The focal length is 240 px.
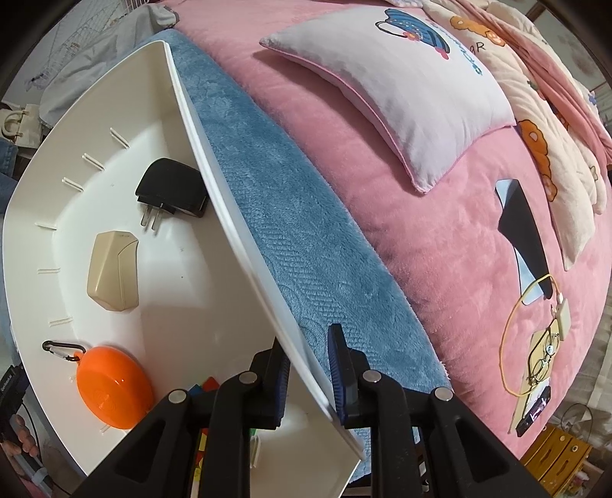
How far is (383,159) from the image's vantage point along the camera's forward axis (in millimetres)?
312

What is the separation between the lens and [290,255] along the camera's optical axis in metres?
0.163

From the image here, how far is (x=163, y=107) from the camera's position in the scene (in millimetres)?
146

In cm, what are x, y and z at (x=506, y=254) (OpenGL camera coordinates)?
(36.9, 3.0, -32.8)

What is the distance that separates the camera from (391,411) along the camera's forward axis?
0.059 meters

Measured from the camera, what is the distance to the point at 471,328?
0.318 metres

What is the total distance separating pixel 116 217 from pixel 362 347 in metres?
0.238

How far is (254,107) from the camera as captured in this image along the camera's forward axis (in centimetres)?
17.0

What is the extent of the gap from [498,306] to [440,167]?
0.265 meters

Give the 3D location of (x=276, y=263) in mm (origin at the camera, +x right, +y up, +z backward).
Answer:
(-23, 5, -162)

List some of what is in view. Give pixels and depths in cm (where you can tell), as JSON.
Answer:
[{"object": "pink bedspread", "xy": [440, 230], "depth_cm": 31.9}, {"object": "white bin", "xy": [238, 214]}, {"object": "beige case", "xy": [113, 276], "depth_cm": 12.8}, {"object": "black plug adapter", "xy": [170, 188], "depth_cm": 13.7}, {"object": "orange round case", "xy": [110, 387]}, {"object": "pale pillow", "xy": [412, 80], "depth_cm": 22.1}]

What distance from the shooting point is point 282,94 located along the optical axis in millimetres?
305

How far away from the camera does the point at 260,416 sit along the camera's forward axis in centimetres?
6.4

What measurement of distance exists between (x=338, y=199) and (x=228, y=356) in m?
0.143

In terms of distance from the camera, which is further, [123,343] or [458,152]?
[458,152]

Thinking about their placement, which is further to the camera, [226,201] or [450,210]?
[450,210]

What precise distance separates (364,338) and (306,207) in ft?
0.340

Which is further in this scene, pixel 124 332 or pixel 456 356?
pixel 456 356
